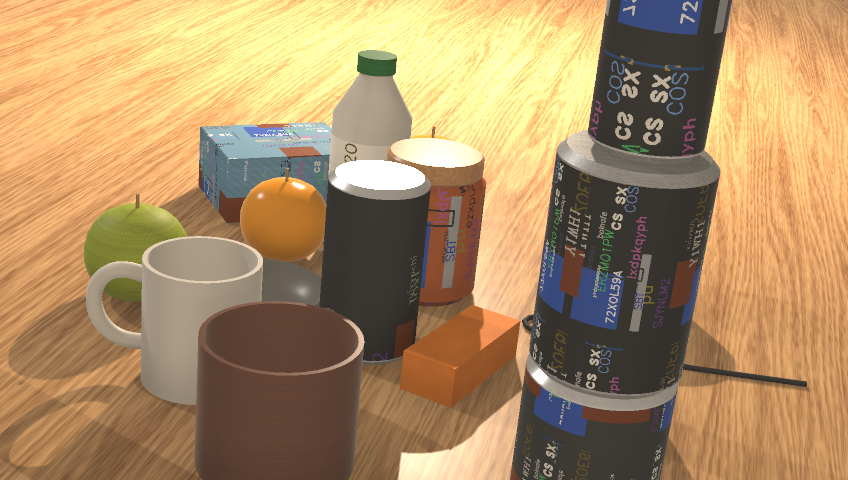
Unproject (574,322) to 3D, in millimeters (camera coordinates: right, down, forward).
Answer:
(68, 37, 570)

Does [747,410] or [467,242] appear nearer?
[747,410]

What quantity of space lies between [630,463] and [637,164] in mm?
145

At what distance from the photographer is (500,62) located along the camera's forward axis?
1.644 metres

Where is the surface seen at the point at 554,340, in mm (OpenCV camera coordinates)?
(60, 46, 580)

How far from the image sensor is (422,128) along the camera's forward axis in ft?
4.376

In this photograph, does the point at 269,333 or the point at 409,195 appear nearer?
the point at 269,333

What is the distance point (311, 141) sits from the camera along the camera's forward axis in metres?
1.075

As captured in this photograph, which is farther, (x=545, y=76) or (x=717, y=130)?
(x=545, y=76)

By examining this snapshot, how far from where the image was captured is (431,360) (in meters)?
0.780

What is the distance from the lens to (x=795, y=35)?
2003mm

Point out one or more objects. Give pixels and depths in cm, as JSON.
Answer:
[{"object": "can", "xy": [620, 269], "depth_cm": 55.2}, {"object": "block", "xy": [459, 355], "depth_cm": 79.0}]

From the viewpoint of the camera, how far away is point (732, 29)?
2000mm

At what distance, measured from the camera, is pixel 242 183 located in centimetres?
102.3

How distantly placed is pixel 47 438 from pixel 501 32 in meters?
1.226

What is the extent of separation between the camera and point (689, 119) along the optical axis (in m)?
0.544

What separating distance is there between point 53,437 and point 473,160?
0.352 metres

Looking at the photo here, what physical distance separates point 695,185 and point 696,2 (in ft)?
0.256
